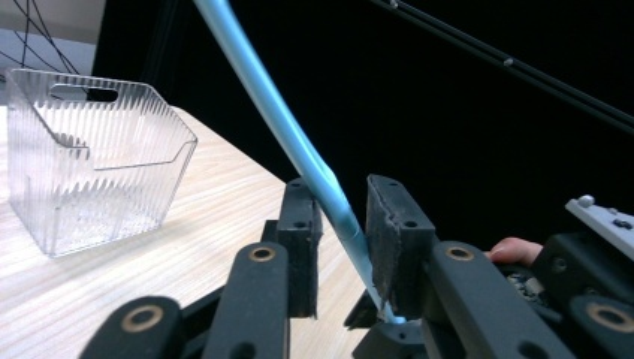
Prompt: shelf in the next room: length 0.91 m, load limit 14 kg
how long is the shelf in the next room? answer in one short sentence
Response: the shelf is 0.91 m long.

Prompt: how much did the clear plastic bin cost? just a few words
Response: can't tell from the photo

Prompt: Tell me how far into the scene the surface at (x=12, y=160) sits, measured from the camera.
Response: 24.6 cm

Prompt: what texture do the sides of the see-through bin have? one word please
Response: ribbed

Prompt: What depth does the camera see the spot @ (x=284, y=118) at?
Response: 9.0 cm

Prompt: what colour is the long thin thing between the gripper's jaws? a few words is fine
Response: light blue

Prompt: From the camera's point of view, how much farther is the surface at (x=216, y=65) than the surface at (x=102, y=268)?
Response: 81.9 cm

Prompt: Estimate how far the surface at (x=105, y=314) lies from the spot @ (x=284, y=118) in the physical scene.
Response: 23.4 cm

